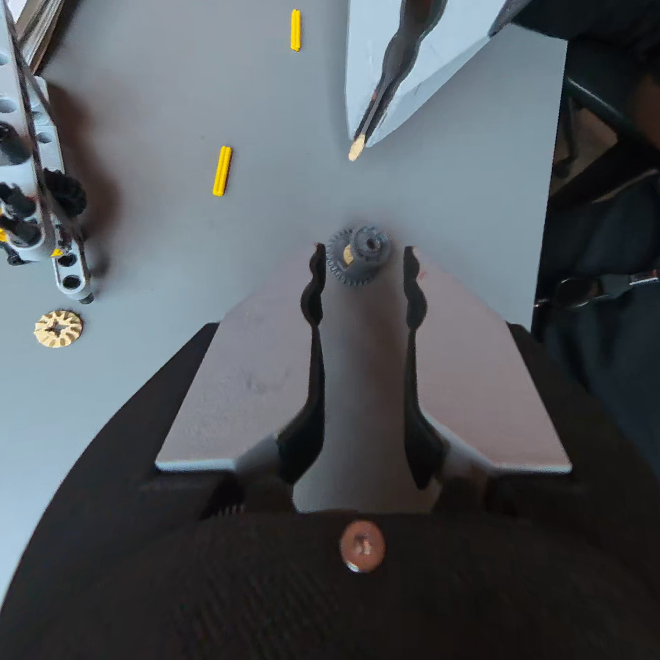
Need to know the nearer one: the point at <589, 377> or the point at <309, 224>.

the point at <309, 224>

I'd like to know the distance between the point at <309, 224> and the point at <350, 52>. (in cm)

7.4 cm

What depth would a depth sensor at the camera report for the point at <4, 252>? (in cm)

13.9 cm

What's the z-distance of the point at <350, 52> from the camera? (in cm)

13.7 cm

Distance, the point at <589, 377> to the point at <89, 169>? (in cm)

30.6 cm

